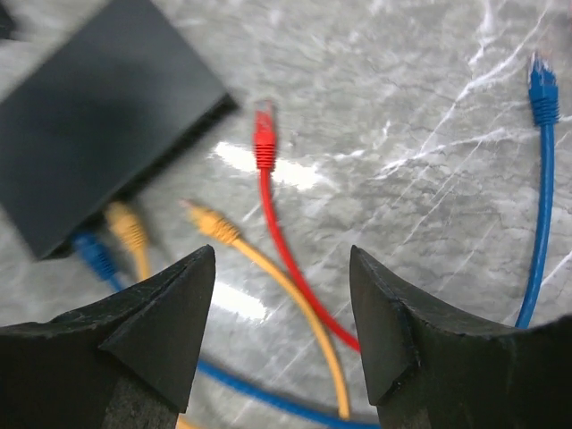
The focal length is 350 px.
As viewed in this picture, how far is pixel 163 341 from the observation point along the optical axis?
92mm

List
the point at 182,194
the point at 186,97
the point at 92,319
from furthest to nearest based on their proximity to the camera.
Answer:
the point at 182,194 → the point at 186,97 → the point at 92,319

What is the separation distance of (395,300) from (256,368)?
160 mm

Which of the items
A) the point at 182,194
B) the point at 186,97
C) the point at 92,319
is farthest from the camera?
the point at 182,194

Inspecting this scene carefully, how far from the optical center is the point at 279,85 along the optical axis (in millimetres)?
227

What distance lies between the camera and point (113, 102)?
0.700 ft

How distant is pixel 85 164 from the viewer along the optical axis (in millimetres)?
214

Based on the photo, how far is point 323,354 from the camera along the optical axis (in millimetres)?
215

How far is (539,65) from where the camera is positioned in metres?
0.207

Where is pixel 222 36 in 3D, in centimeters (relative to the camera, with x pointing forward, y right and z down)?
(23.3, -4.7, -11.8)

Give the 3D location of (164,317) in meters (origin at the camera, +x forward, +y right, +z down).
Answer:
(0.093, -0.034, 0.028)

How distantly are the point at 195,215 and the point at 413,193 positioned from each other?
0.135 m

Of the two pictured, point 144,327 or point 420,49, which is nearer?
point 144,327

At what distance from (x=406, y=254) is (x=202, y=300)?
132mm

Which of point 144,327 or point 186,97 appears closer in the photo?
point 144,327

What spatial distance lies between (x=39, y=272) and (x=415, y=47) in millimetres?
292

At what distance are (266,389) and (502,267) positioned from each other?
161 mm

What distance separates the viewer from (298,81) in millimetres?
225

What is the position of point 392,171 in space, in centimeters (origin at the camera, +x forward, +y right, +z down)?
(21.5, 6.2, -2.5)

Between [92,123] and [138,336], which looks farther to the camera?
[92,123]

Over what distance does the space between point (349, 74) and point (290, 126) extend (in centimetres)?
4.9

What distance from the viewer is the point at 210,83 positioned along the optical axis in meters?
0.207

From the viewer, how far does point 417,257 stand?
211 millimetres
